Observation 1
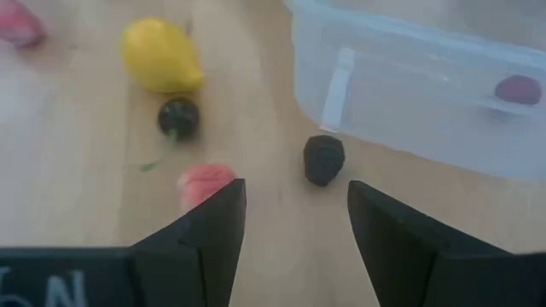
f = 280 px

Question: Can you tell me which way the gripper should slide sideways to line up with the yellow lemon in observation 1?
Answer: left

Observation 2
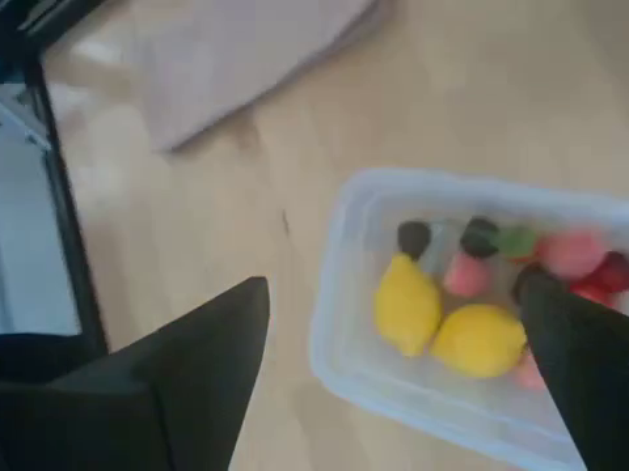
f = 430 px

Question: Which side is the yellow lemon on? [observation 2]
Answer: right

